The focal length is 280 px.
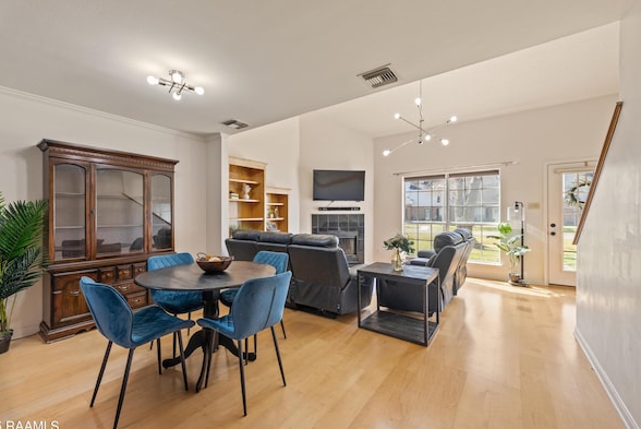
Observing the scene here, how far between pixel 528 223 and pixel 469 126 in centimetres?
208

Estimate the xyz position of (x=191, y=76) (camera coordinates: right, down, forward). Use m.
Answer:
(-1.15, -1.22, 2.43)

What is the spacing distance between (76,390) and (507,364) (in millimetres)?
3302

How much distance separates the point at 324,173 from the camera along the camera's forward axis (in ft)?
19.7

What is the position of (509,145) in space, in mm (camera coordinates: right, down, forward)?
(3422, -1246, 5199)

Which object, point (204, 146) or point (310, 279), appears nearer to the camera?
point (310, 279)

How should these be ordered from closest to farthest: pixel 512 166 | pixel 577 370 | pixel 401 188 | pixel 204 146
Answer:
pixel 577 370 < pixel 204 146 < pixel 512 166 < pixel 401 188

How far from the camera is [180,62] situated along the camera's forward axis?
219 centimetres

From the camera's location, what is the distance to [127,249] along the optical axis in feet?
10.7

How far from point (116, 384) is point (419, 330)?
2685 millimetres

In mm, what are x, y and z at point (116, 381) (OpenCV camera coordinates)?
(-1524, 1241, 2018)

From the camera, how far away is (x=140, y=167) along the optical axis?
10.8ft

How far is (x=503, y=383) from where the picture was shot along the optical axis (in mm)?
2086

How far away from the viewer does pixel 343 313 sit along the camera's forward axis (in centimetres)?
324

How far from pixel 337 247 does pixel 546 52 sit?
10.5 feet

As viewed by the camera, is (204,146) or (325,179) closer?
(204,146)

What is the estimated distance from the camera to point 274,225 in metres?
5.36

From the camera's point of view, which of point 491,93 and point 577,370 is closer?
point 577,370

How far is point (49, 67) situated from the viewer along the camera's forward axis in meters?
2.21

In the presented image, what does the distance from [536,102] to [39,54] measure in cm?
625

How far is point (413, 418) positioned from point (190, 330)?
230 cm

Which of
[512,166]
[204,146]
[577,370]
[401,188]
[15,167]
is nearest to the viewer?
[577,370]

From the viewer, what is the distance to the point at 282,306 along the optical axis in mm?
2057
